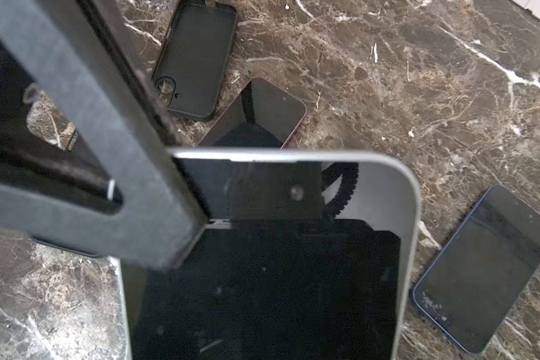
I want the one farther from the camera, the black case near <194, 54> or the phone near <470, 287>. Looks like the black case.
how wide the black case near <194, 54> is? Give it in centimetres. About 7.7 cm.
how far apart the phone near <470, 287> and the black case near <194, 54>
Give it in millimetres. About 354 mm apart.
